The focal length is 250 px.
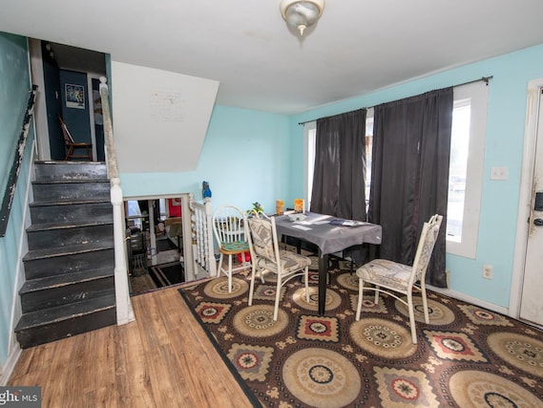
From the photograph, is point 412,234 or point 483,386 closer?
point 483,386

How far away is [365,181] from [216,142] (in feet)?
7.71

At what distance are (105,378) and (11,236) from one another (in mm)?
1386

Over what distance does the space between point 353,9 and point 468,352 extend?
2.60m

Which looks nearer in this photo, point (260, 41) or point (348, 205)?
point (260, 41)

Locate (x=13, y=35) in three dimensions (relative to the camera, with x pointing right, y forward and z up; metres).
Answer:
(-2.39, 2.46, 1.57)

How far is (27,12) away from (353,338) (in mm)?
3351

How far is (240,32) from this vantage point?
6.39 ft

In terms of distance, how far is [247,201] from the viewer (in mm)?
4511

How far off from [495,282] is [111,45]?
4.12m

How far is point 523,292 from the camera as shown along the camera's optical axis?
7.38 ft

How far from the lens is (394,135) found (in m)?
3.01

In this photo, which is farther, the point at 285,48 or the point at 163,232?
the point at 163,232

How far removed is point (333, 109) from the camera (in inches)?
154

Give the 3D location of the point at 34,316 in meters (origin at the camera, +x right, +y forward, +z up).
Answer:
(-1.95, 2.18, -0.93)

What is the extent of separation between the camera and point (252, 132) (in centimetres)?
441

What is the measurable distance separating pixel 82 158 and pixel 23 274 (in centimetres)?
282

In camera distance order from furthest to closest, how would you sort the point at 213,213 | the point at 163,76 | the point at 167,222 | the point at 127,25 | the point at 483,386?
1. the point at 167,222
2. the point at 213,213
3. the point at 163,76
4. the point at 127,25
5. the point at 483,386

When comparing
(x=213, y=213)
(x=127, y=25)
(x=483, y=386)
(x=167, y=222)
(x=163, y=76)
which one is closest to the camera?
(x=483, y=386)

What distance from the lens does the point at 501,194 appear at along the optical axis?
232cm

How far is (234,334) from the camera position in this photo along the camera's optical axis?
2.20 meters

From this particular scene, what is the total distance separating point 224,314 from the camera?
251 cm

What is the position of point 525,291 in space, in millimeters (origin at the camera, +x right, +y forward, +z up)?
(2325, 2238, -802)
